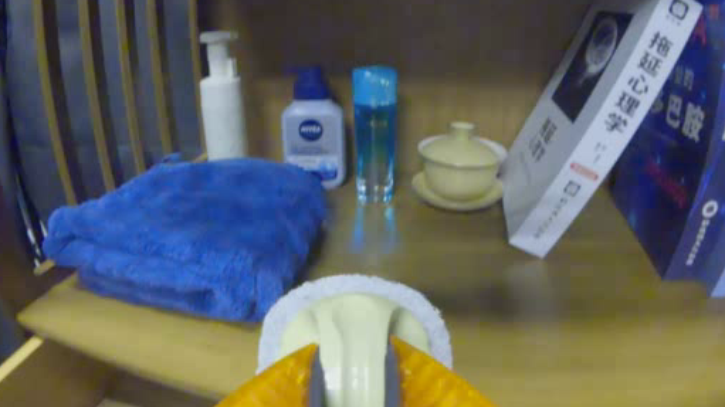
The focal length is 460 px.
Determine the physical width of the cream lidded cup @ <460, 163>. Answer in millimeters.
Approximately 67 mm.
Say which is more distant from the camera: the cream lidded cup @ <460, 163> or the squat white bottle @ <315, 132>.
The squat white bottle, it's more distant.
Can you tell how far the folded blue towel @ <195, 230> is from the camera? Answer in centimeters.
About 27.3 cm from the camera.
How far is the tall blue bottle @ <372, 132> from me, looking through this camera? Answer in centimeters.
About 40.6 cm from the camera.
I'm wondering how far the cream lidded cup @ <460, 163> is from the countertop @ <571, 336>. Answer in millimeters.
~184 mm
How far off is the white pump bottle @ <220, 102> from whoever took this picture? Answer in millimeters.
432 mm, roughly.
